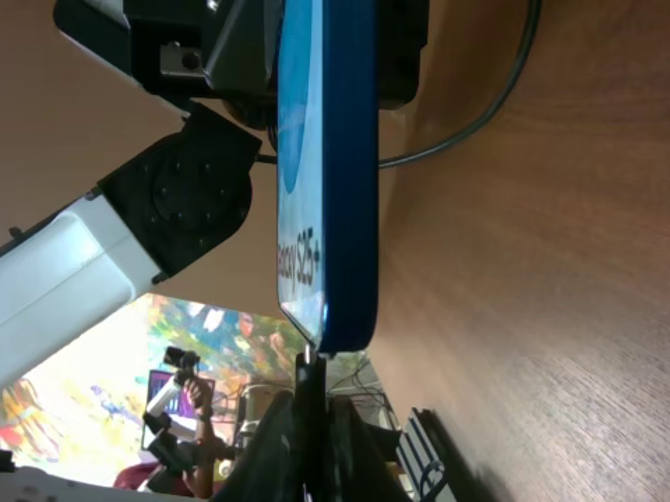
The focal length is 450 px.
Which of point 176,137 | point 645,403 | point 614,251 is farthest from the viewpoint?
point 614,251

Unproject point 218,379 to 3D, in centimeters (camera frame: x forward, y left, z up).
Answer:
(259.5, 67.4, -74.4)

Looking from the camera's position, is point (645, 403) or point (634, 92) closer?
point (645, 403)

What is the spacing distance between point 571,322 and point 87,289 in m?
0.327

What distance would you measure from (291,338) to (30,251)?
2.453m

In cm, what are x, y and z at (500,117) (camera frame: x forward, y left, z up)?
(51.0, -18.4, 14.9)

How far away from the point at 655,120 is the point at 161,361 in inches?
103.15

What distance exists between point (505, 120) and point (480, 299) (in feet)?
0.643

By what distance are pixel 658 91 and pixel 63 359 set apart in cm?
280.7

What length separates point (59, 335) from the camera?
238 mm

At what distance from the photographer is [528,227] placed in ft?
1.368

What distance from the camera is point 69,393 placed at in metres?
2.470

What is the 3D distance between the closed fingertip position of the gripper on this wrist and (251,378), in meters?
2.667

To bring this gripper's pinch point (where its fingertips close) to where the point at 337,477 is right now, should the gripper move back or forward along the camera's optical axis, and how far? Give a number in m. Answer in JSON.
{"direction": "back", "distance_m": 0.030}

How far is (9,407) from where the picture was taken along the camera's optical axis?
7.970 feet

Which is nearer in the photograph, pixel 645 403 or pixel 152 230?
pixel 152 230

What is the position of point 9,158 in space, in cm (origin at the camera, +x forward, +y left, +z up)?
(72.4, 53.6, 15.3)

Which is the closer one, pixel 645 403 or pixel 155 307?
pixel 645 403

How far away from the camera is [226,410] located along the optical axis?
2.416 meters

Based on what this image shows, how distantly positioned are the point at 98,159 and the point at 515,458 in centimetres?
72.7

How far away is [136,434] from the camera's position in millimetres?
2579

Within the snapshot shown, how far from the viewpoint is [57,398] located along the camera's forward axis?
2462 mm

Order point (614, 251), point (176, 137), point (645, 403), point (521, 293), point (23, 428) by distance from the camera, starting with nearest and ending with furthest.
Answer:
point (176, 137) → point (645, 403) → point (614, 251) → point (521, 293) → point (23, 428)

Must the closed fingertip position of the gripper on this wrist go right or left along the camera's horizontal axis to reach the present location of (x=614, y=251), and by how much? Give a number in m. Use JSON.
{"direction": "right", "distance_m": 0.197}

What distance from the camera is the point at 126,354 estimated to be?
2485 millimetres

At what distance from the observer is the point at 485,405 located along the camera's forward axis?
425mm

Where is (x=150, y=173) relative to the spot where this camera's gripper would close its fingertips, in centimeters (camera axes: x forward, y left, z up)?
(11.9, 8.6, 7.2)
